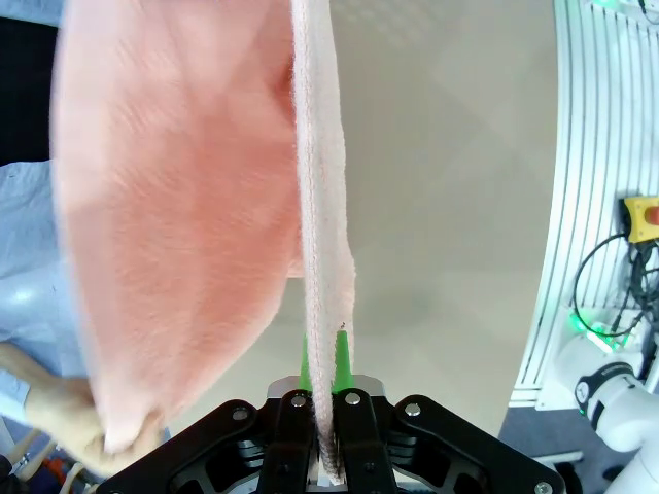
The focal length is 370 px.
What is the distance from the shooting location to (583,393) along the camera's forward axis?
0.52 metres

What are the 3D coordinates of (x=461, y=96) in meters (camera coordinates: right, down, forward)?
(0.166, -0.194, 0.414)

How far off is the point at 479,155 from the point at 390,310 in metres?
0.23

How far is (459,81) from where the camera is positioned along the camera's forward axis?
1.344 ft

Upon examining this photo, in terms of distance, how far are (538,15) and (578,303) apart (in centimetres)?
51.8

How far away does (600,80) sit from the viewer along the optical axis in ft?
1.61

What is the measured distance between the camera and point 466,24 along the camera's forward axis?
0.39 metres

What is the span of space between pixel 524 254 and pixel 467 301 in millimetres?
101

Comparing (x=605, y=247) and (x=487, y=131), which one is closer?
(x=487, y=131)

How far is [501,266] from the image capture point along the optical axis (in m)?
0.46

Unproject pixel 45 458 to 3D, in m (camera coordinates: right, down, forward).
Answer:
(-2.100, 1.530, 1.883)

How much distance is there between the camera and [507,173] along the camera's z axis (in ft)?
1.42

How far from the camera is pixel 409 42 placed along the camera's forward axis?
0.40 meters

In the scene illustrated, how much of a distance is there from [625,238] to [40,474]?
3.36 meters

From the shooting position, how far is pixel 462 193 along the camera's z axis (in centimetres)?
44.6

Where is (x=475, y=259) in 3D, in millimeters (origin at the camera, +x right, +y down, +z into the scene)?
(194, 9, 466)

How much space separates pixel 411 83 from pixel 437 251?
21.6 centimetres

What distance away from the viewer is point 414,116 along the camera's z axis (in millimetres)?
429

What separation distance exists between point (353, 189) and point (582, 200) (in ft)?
1.43

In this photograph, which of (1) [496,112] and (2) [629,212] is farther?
(2) [629,212]

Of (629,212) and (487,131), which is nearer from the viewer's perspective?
(487,131)
